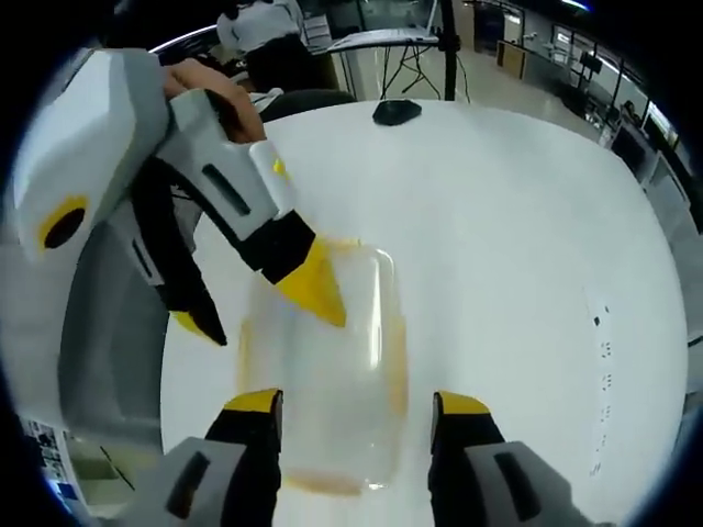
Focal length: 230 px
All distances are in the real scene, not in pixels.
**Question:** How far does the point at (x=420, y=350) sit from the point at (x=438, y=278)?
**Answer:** 7.6 centimeters

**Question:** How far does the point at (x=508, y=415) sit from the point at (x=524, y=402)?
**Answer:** 2.2 centimeters

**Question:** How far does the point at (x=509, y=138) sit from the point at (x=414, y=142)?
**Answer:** 19.9 centimeters

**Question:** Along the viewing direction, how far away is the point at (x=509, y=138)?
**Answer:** 29.9 centimeters

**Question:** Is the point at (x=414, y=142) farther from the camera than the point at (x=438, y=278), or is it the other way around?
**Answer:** the point at (x=414, y=142)

